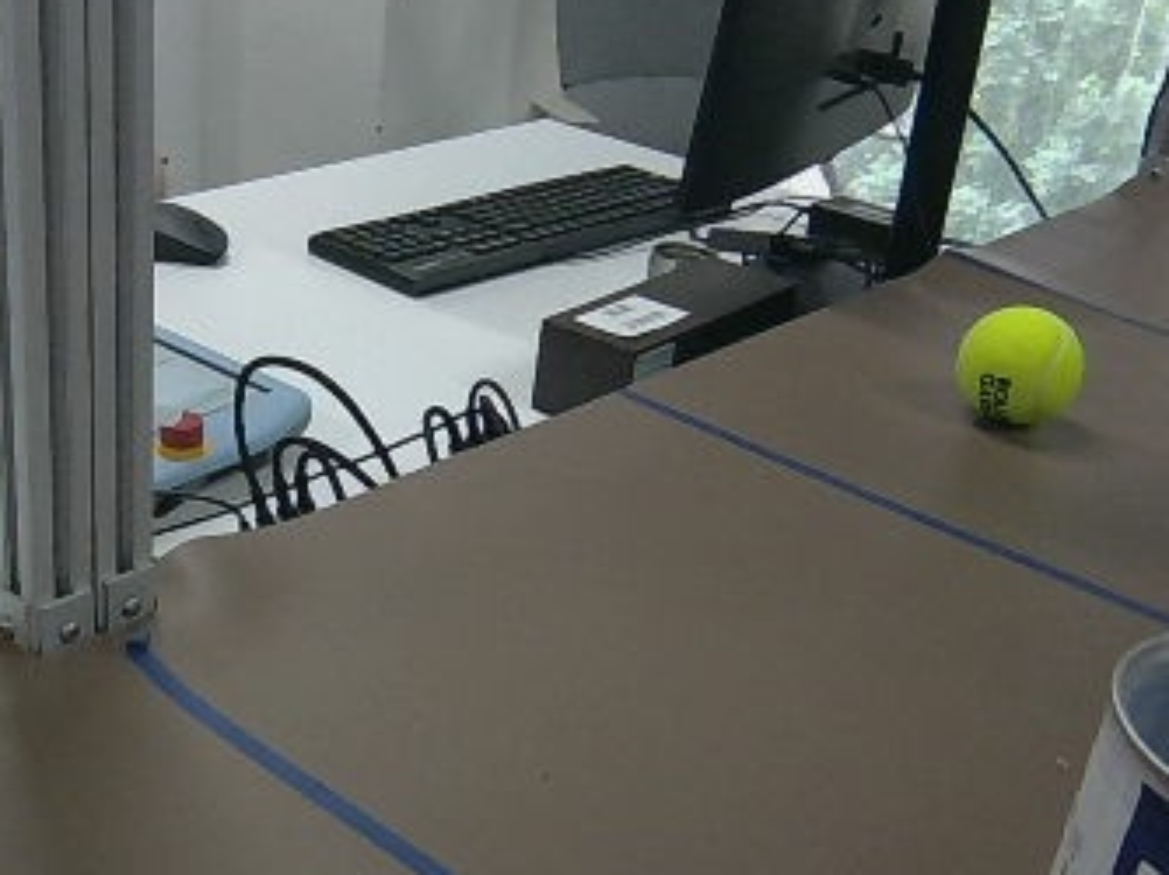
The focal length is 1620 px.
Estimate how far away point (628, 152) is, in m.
1.791
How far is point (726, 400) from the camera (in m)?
0.956
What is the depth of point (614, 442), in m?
0.893
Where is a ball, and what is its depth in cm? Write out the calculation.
Location: (1023, 362)
Endpoints: (957, 365), (1083, 365)
Apparent span = 1083 - 957 = 126 px
Actual span ~ 6.8 cm
Depth = focal length * actual span / apparent span = 1620 * 6.8 / 126 = 87.4 cm
